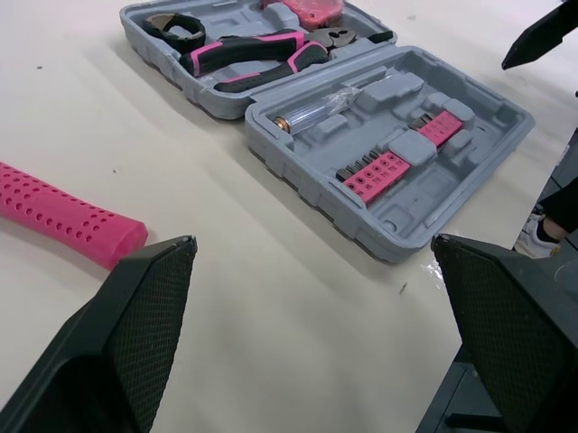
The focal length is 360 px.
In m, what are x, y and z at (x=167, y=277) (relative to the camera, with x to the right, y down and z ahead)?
(-0.027, 0.015, 0.081)

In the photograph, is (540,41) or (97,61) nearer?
(97,61)

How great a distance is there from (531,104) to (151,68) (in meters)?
0.321

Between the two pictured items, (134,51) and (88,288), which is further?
(134,51)

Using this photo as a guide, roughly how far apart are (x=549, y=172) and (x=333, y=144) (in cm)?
16.7

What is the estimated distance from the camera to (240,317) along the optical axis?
0.469 ft

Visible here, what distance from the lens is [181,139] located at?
20.0cm

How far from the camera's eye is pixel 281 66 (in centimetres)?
24.0

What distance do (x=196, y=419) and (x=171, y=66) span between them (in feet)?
0.634

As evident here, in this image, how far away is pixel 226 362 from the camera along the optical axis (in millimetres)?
132

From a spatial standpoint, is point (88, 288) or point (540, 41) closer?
point (88, 288)

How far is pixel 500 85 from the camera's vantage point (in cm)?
32.6

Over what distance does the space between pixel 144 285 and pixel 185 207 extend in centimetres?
10.7

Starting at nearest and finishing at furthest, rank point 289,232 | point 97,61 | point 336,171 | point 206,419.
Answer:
1. point 206,419
2. point 289,232
3. point 336,171
4. point 97,61

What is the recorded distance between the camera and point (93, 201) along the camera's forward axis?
165mm

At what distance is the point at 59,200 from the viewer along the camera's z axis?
0.489 ft

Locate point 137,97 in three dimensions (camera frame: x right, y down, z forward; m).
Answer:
(-0.090, -0.071, 0.217)

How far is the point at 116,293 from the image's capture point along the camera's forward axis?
65 mm

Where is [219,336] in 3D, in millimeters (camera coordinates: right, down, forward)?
(-25, 48, 137)

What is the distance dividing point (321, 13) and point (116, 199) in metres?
0.242

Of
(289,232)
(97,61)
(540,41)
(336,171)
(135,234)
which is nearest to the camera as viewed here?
(135,234)

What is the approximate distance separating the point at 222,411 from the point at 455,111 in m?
0.237

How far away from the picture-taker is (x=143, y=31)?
22.9 cm
